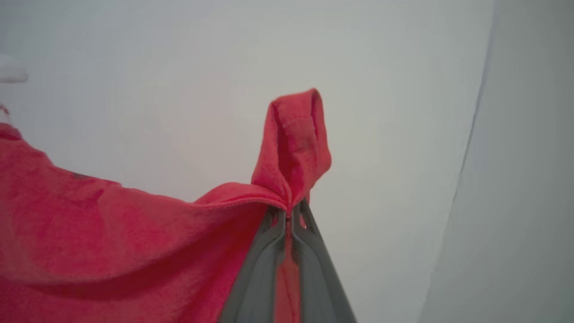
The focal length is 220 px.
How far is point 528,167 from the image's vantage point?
261 millimetres

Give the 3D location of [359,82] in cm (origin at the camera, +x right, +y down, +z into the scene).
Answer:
(8.4, -8.8, 24.7)

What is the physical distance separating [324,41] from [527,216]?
34.8cm

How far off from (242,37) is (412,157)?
23.5 centimetres

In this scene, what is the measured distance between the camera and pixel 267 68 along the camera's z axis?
247 millimetres

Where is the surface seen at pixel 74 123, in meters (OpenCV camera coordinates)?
(-0.247, -0.044, 0.250)

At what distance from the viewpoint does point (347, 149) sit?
24.6 cm

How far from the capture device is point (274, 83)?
24.7 cm

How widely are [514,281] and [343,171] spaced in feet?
1.017

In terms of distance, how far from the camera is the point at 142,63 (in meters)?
0.244

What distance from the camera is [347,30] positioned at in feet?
0.804

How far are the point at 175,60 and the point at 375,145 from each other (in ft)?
0.799

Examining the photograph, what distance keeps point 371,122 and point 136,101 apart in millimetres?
264

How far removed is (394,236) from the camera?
26.0 cm

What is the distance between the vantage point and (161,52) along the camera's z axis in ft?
0.801

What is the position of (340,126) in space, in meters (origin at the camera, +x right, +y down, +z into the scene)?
(0.062, -0.038, 0.245)

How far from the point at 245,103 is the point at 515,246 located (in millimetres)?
402

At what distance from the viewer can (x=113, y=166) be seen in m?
0.256
